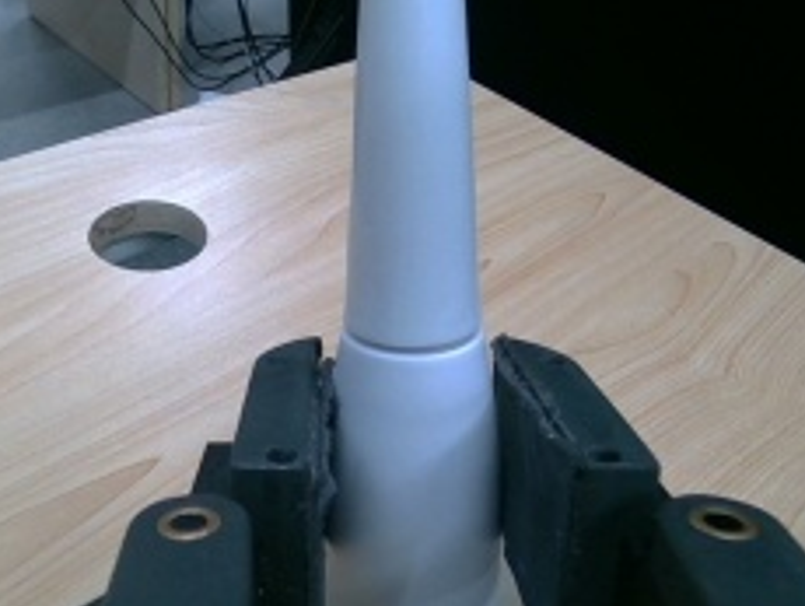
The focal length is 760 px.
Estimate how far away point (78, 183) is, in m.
0.34
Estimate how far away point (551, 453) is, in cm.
7.9
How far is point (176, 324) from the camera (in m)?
0.29
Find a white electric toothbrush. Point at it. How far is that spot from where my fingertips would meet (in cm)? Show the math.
Where the fingertips would meet: pixel (394, 411), depth ≈ 11.4 cm
White electric toothbrush: pixel (414, 534), depth ≈ 9.1 cm
Ahead = object depth − fingertip depth = 9.1 − 11.4 = -2.3 cm
Right of the fingertips ≈ 0.1 cm
Down from the fingertips ≈ 1.3 cm
Total distance = √(ahead² + right² + down²) = √((-2.3)² + 0.1² + 1.3²) = 2.6 cm
